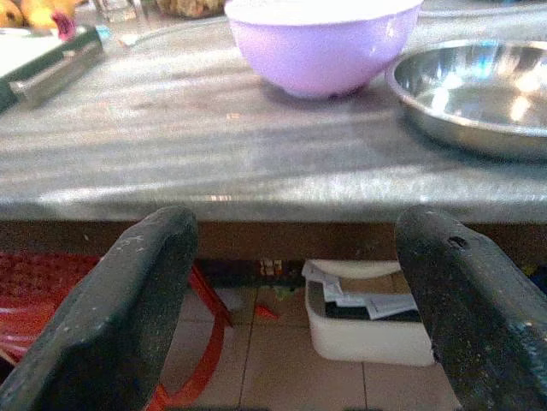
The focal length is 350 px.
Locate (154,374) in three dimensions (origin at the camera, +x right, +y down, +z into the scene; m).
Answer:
(-0.027, 0.035, 0.072)

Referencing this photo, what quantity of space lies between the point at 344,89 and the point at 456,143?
3.86 inches

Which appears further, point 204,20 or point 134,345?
point 204,20

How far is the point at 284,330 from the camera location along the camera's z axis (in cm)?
85.1

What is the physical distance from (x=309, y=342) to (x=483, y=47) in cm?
73.4

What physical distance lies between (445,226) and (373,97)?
0.671ft

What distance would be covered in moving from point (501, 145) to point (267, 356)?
76.2cm

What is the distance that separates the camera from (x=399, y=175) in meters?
0.19

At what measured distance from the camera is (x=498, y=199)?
6.83 inches

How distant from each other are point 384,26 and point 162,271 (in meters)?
0.21

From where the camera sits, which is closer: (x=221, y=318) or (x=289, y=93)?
(x=289, y=93)

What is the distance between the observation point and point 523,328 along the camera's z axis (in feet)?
0.18

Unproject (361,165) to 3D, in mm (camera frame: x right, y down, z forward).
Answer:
(47, -24, 201)

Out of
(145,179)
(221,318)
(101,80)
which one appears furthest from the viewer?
(221,318)

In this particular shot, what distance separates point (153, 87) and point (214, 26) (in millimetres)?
202

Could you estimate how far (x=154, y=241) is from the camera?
73 millimetres

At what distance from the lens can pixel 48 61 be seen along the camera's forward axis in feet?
1.18

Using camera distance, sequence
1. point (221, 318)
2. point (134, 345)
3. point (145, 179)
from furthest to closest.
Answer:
point (221, 318) → point (145, 179) → point (134, 345)

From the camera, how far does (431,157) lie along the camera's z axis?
20.1 cm

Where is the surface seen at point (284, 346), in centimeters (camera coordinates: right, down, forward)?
(1.0, 33.8, 82.7)

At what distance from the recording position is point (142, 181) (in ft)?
0.67

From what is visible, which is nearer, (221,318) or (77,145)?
(77,145)

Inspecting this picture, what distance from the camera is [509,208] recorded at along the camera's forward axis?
6.87 inches
